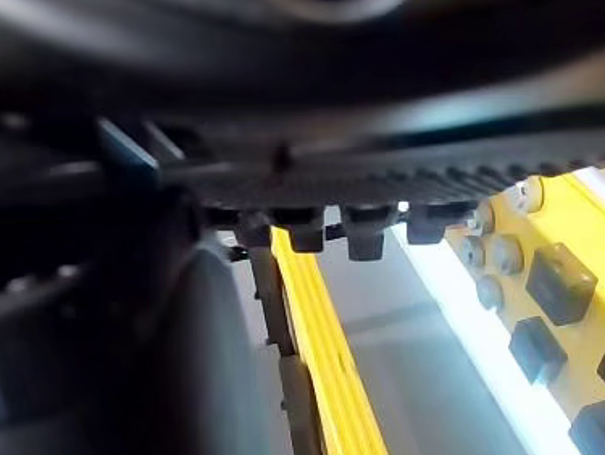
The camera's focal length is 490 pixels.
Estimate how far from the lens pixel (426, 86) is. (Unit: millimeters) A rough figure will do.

58 millimetres

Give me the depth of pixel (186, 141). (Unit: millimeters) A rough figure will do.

64 millimetres

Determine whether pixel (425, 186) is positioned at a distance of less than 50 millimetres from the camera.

no

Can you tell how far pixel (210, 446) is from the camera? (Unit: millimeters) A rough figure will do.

60 millimetres

